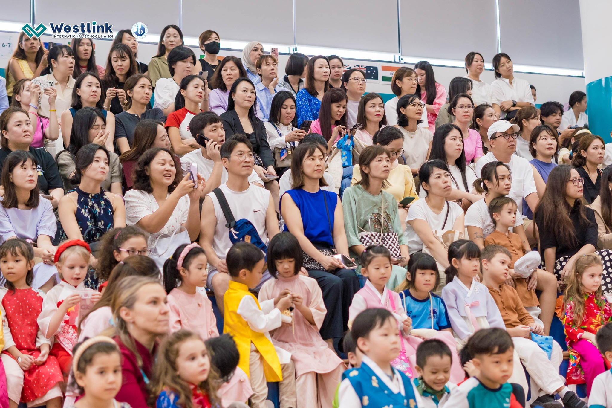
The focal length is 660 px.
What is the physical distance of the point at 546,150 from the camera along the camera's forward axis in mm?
5629

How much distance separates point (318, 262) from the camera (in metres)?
4.01

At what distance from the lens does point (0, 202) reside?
398 centimetres

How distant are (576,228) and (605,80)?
331 cm

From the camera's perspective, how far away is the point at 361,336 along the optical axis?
105 inches

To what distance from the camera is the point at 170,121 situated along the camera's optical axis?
17.6ft

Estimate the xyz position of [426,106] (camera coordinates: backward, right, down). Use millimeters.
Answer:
(-6836, 1255, -1019)

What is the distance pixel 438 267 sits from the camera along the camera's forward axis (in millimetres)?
4367

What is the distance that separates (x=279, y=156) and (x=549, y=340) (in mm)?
2564

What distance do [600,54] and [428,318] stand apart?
198 inches

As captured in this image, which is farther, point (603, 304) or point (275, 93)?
point (275, 93)

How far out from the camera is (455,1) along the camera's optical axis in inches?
393

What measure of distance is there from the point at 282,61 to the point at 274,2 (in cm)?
89

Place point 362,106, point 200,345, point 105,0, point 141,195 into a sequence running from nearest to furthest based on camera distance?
1. point 200,345
2. point 141,195
3. point 362,106
4. point 105,0

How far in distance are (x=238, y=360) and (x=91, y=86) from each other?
3288 mm

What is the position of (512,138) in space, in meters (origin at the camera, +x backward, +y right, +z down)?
(-5.42, 1.70, -0.54)

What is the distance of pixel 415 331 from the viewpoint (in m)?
3.69

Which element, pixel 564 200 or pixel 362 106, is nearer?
pixel 564 200

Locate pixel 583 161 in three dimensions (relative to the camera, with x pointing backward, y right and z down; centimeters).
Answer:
(-570, 241, -37)

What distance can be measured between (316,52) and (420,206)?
199 inches

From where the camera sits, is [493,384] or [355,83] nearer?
[493,384]

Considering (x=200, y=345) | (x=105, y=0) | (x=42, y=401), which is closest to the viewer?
(x=200, y=345)

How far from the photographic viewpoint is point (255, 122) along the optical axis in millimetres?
5344
